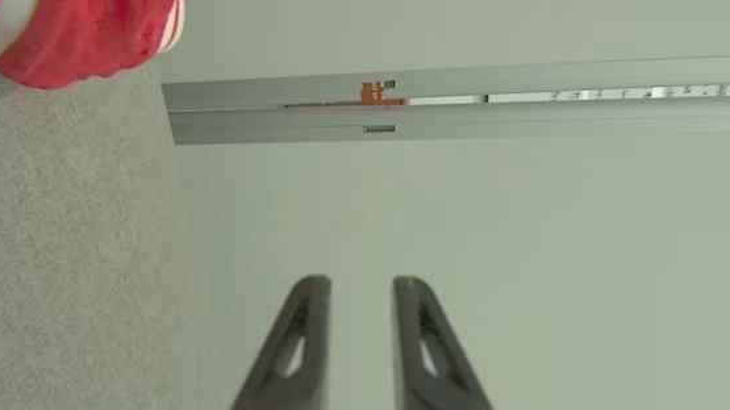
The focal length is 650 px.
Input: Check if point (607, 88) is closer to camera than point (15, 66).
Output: No
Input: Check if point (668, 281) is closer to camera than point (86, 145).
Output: No
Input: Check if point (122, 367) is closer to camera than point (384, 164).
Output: Yes
